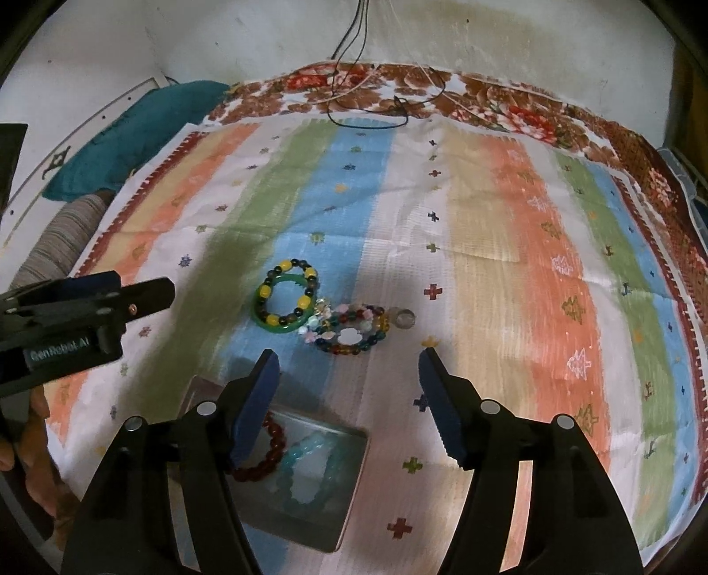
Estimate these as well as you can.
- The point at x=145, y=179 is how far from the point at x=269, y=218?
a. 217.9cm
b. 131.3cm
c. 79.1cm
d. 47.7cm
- d
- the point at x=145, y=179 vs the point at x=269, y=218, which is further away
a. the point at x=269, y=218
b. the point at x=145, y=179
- b
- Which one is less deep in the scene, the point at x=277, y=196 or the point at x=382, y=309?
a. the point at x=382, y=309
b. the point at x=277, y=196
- a
